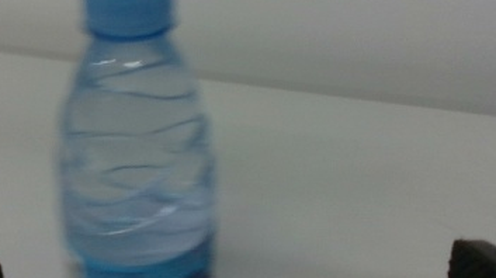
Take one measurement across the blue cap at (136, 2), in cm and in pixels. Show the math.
Physical size ≈ 3.1 cm
Opposite edges: (86, 2), (170, 2)
Apparent size = 170 - 86 = 84 px
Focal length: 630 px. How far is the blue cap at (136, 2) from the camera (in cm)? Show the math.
Depth = focal length · physical size / apparent size = 630 · 3.1 / 84 = 23.2 cm
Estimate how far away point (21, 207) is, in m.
0.380
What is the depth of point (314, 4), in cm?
52.6
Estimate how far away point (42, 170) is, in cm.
41.3
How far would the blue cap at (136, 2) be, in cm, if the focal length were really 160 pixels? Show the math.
Depth = focal length · physical size / apparent size = 160 · 3.1 / 84 = 5.9 cm
